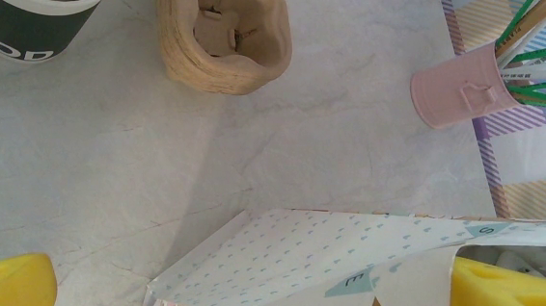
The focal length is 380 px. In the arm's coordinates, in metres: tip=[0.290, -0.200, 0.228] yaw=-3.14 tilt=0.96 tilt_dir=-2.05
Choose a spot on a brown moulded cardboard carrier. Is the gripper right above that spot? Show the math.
Brown moulded cardboard carrier: at (223, 14)
Spot straight below the gripper: (61, 274)
Offset right in the picture ≈ 0.095 m
Offset up in the picture ≈ 0.219 m
Picture right, in the arm's axes = (cos(yaw), sin(yaw)) = (cos(-3.14), sin(-3.14)) = (-1.000, -0.002)
Picture up, in the arm's axes = (-sin(yaw), cos(yaw)) = (0.002, -1.000)
Move = offset right · picture right + offset up · picture up = 0.095 · (-1.000, -0.002) + 0.219 · (0.002, -1.000) = (-0.095, -0.219) m
Goal = tip + move = (0.290, -0.200) + (-0.095, -0.219) = (0.195, -0.419) m
Length of the move = √((-0.095)² + (-0.219)²) = 0.239 m
Lined up (within 0.02 m)? 0.239 ≥ 0.02, so no
